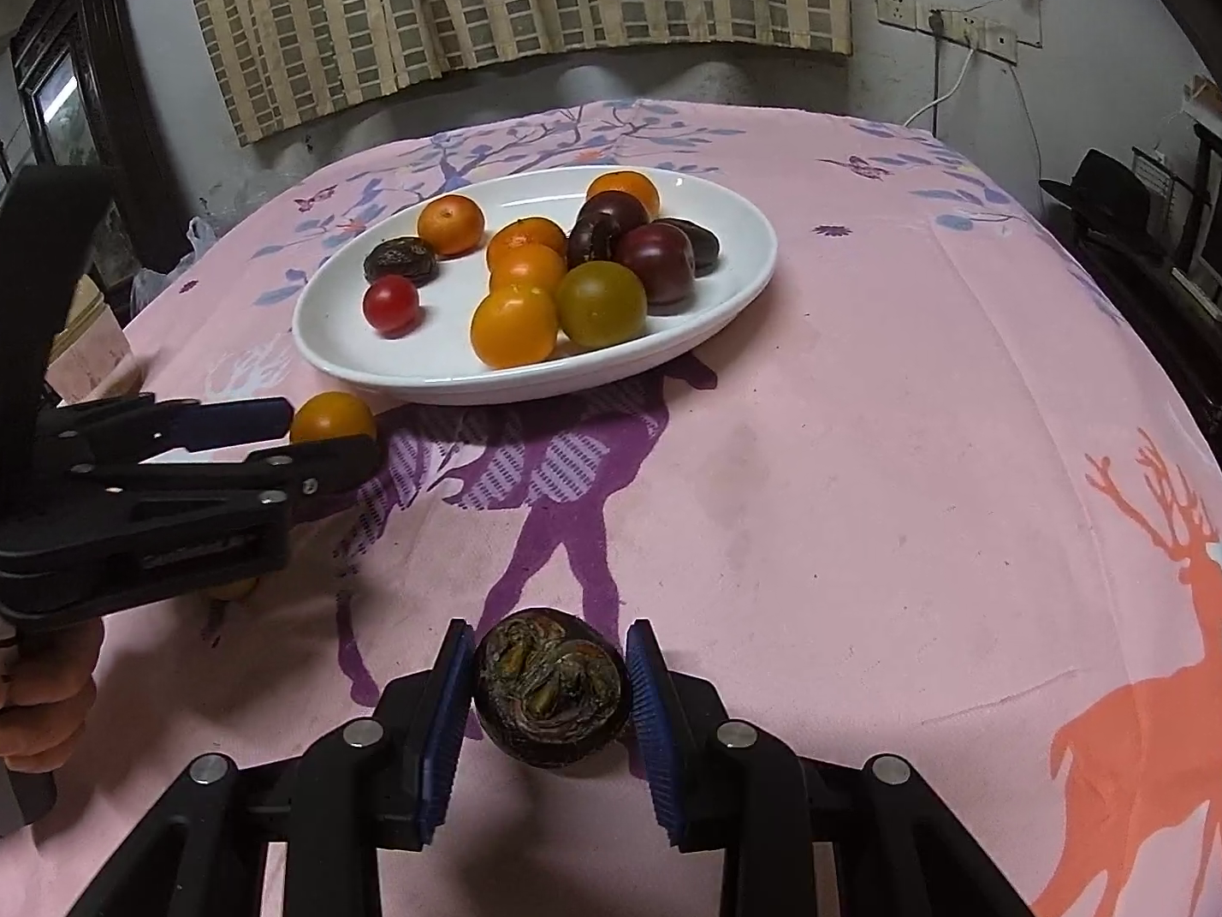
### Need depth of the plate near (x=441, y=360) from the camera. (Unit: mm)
about 236 mm

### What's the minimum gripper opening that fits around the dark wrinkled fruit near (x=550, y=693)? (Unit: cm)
about 3.4 cm

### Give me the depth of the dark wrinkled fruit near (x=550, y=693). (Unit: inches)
about 4.1 in

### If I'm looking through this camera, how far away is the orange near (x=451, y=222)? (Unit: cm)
about 29.2 cm

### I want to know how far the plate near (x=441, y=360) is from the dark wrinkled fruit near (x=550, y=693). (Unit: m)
about 0.176 m

